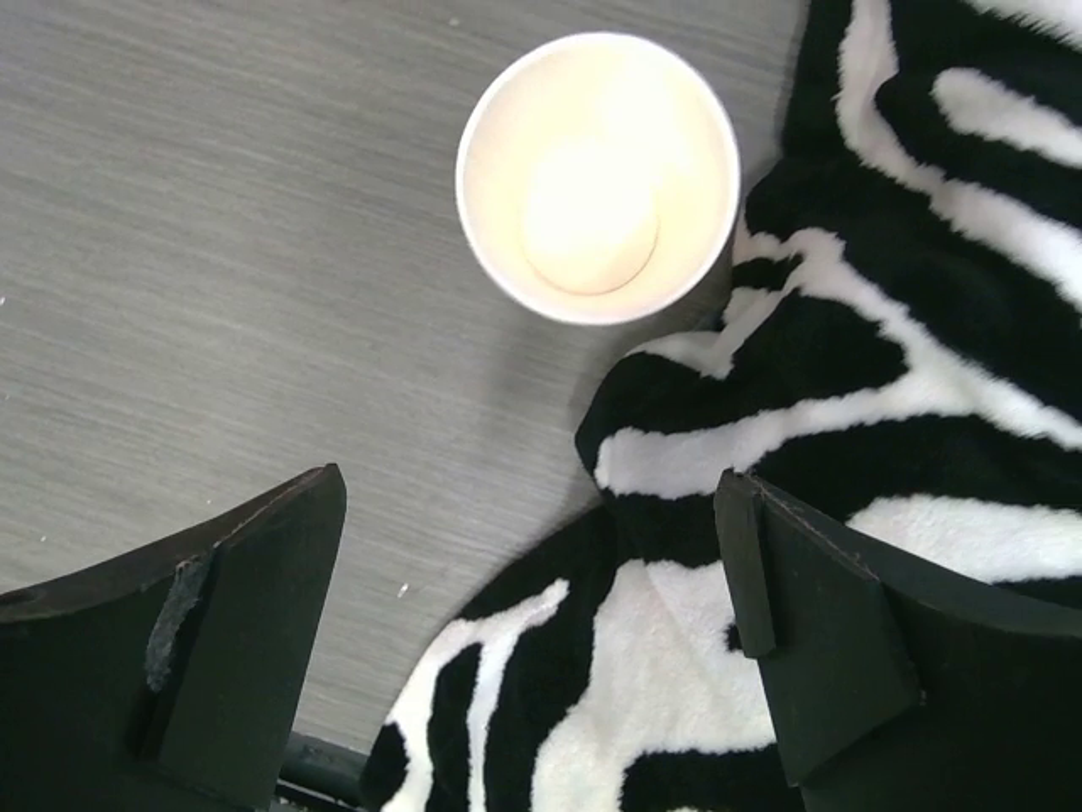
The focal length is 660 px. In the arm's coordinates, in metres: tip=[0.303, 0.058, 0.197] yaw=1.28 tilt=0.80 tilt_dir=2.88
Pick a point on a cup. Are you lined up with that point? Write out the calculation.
Cup: at (601, 178)
Spot straight below the gripper: (549, 414)
Offset right in the picture ≈ 0.022 m
Offset up in the picture ≈ 0.107 m
Picture right, in the arm's axes = (cos(yaw), sin(yaw)) = (cos(1.28), sin(1.28)) = (0.287, 0.958)
Picture up, in the arm's axes = (-sin(yaw), cos(yaw)) = (-0.958, 0.287)
Move = offset right × picture right + offset up × picture up = 0.022 × (0.287, 0.958) + 0.107 × (-0.958, 0.287) = (-0.096, 0.052) m
Goal = tip + move = (0.303, 0.058) + (-0.096, 0.052) = (0.207, 0.110) m
Length of the move = √((-0.096)² + 0.052²) = 0.109 m
Lined up (within 0.02 m)? 0.109 ≥ 0.02, so no
